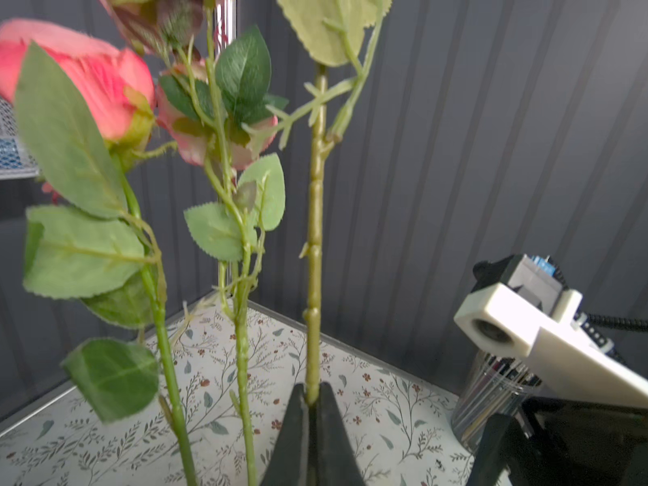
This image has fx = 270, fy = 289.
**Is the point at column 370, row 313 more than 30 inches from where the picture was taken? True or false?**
False

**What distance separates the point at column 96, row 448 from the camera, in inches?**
14 inches

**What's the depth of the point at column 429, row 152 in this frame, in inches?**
19 inches

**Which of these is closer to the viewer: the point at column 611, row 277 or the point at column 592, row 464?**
The point at column 592, row 464

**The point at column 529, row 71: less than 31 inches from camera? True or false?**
True

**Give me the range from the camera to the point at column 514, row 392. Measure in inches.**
15 inches

